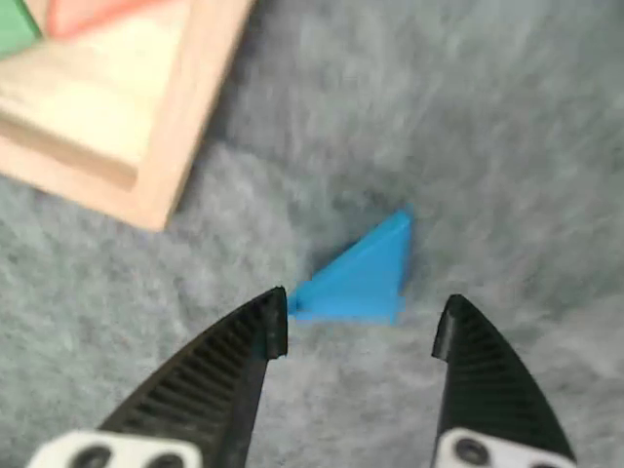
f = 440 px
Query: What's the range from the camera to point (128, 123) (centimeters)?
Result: 11.2
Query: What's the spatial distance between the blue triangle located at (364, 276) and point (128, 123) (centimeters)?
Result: 7.4
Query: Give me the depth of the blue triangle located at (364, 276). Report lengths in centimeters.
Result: 12.5
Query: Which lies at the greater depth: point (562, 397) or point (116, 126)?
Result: point (562, 397)
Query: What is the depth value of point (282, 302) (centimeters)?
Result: 11.8
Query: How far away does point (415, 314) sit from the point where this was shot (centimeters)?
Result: 14.3
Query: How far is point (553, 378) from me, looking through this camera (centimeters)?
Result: 15.2
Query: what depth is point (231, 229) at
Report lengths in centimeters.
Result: 13.0
